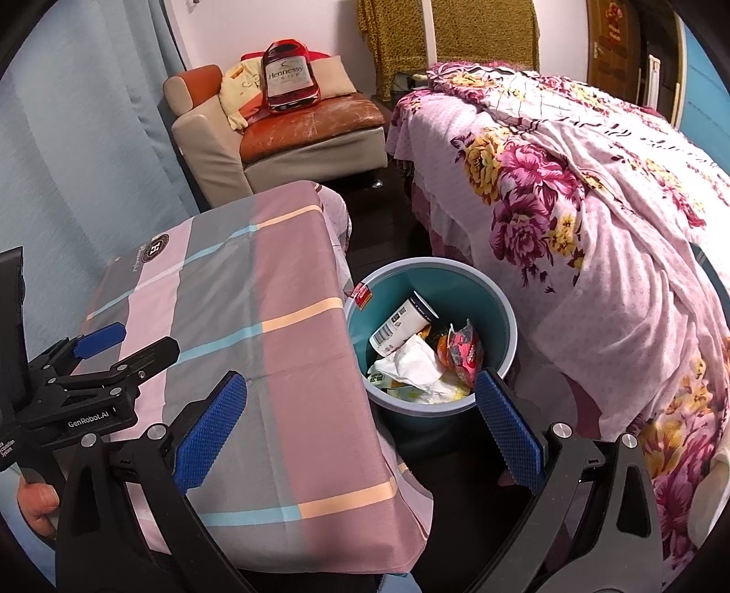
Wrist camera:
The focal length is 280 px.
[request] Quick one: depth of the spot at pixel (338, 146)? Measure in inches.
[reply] 42.6 inches
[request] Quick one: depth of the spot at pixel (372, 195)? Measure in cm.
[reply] 136.4 centimeters
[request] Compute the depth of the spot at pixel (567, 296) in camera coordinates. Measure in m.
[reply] 0.260 meters
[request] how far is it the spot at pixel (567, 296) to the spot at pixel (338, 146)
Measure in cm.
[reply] 109.3 centimeters
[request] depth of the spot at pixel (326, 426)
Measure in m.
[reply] 0.239 meters
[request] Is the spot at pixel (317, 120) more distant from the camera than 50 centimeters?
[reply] yes
